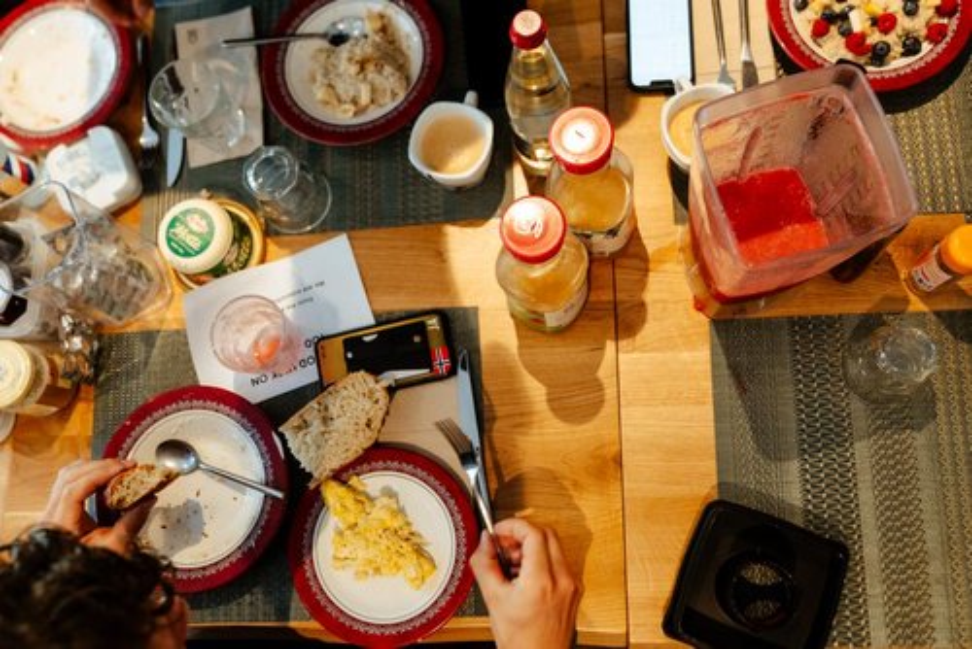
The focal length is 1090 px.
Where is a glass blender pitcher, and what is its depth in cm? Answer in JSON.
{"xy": [790, 183], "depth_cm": 107.4}
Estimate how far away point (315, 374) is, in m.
1.185
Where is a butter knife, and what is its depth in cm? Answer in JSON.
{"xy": [471, 422], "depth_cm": 112.8}
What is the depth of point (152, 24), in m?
1.301
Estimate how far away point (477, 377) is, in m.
1.158
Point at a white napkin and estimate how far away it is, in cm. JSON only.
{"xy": [247, 55], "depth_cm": 126.3}
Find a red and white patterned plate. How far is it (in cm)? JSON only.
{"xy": [205, 498], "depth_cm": 115.7}
